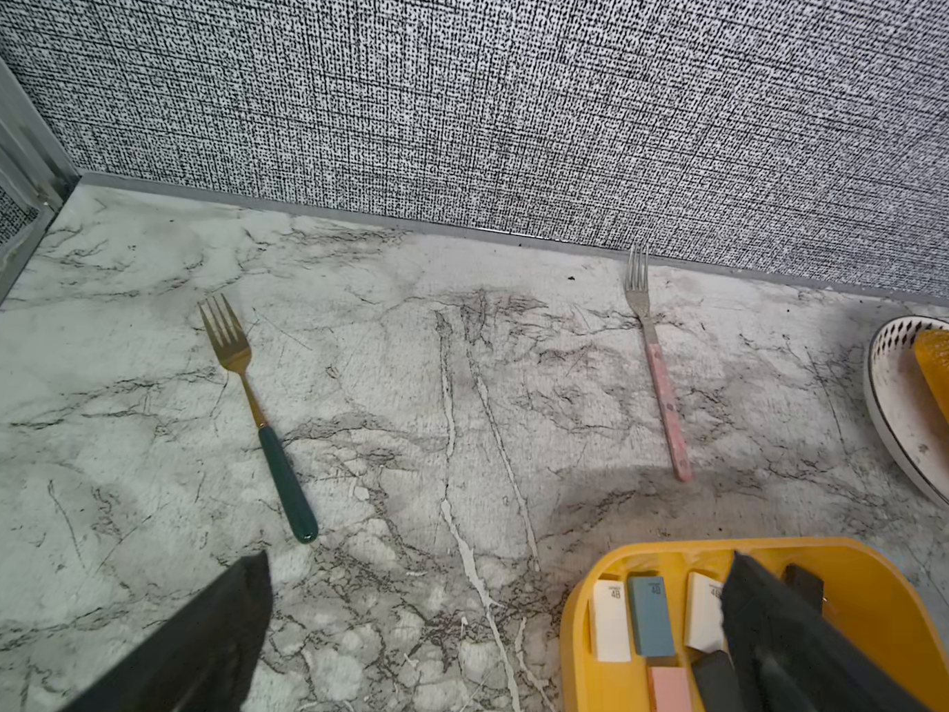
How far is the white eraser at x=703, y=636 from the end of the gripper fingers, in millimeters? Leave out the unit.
41
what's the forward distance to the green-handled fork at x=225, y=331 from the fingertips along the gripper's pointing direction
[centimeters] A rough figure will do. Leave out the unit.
26
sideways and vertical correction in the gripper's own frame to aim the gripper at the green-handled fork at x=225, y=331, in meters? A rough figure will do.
0.20 to the left / 0.09 down
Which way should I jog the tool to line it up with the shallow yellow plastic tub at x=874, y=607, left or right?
right
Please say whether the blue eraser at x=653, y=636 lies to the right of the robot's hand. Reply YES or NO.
YES.
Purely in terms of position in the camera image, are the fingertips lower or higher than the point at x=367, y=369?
Lower.
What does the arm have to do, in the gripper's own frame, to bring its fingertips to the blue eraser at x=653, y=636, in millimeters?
109 to the right / 224 down / 118 forward
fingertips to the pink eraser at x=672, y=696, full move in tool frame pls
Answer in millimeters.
117 to the right / 246 down / 96 forward
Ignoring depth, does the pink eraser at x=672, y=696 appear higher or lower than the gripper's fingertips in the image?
Lower.
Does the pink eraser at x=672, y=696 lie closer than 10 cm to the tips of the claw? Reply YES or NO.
NO.
